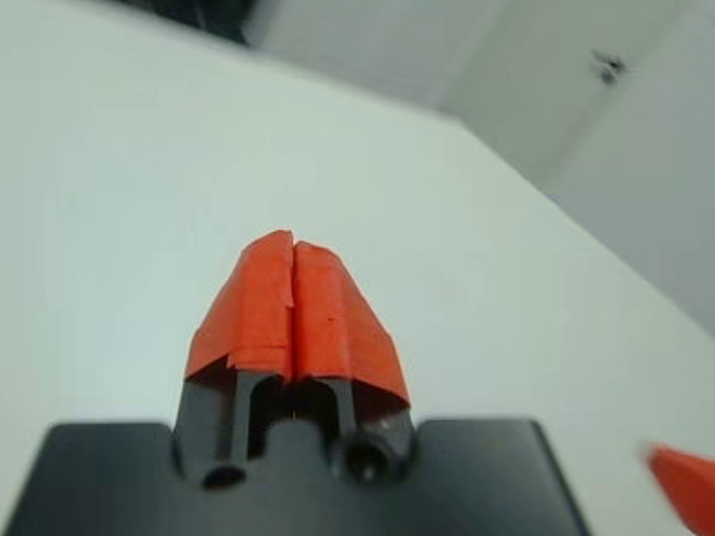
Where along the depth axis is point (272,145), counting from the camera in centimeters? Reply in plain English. Depth: 51.8 cm.
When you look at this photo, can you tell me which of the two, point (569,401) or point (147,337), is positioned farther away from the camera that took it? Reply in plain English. That would be point (569,401).
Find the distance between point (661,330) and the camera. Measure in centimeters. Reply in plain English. That's 75.2 cm.
